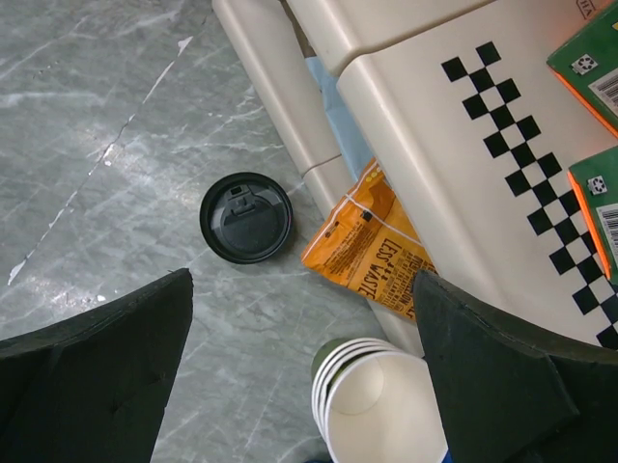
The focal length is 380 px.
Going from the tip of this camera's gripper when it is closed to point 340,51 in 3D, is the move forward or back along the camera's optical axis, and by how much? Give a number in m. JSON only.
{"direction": "forward", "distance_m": 0.060}

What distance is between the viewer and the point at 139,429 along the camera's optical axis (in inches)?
4.10

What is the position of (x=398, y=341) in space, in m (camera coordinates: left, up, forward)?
(-0.086, -0.118, 0.397)

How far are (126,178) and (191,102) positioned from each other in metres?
0.111

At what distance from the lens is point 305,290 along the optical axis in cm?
41.2

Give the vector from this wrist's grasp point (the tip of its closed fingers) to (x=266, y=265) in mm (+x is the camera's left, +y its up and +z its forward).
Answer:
(49, -21, 262)

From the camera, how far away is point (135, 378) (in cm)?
10.2

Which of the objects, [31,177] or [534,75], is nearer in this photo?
[534,75]

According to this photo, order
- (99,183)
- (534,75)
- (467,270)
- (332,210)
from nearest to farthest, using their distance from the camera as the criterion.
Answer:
(467,270) < (534,75) < (332,210) < (99,183)

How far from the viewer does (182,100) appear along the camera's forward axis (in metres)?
0.425

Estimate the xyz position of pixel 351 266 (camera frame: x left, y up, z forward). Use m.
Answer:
(-0.035, -0.036, 0.369)

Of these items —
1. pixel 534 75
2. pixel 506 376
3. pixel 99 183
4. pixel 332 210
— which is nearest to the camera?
pixel 506 376

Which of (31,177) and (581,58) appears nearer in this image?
(581,58)

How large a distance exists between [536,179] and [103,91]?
0.431m

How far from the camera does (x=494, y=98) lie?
216 millimetres

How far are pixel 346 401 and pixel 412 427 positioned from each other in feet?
0.164

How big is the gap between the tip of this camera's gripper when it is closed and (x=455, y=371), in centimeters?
6.6

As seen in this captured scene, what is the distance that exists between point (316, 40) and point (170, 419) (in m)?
0.369

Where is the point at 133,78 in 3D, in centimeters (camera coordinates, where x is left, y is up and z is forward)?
(20.4, 16.9, 42.2)

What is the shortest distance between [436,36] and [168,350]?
0.212 metres

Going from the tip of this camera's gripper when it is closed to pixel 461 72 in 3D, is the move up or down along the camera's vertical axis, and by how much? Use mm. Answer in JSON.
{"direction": "up", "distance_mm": 108}

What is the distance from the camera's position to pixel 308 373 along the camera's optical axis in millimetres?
400

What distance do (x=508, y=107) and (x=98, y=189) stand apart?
1.273 feet

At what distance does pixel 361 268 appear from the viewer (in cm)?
36.8

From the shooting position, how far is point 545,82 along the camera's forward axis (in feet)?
0.726

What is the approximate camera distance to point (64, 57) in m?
0.416

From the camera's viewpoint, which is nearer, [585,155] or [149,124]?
[585,155]
